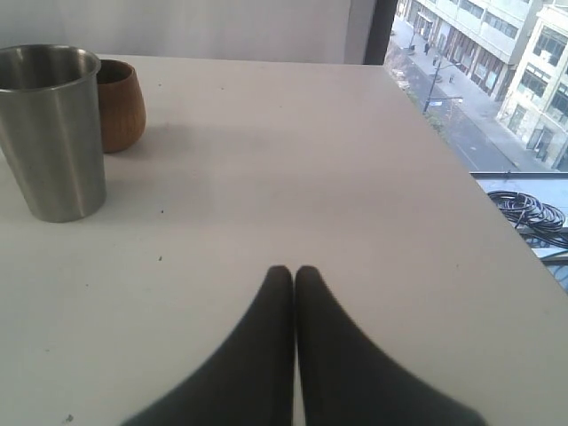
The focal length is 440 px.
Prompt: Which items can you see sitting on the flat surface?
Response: A metal cup and a brown cup.

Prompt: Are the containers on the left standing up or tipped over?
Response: They are both standing upright.

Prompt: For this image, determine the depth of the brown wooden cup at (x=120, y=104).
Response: approximately 45.1 cm

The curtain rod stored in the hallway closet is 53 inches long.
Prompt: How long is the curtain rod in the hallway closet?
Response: The curtain rod is 53 inches long.

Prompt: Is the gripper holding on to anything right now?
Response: No, the gripper doesn't appear to be holding anything.

